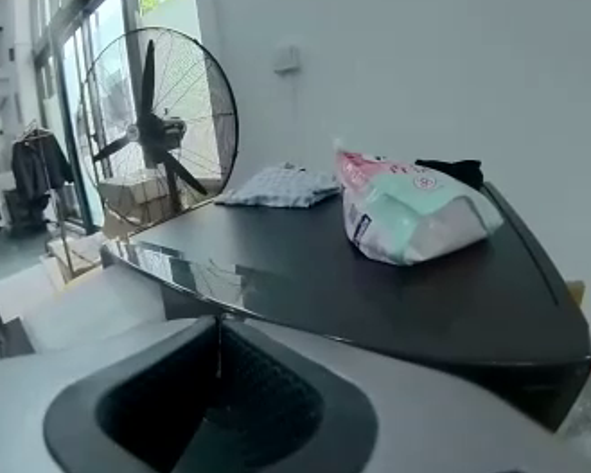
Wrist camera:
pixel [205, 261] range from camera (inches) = 12.9
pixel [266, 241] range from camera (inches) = 14.8
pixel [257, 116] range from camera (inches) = 39.2
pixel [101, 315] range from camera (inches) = 11.0
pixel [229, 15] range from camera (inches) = 33.4
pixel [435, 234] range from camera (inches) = 9.9
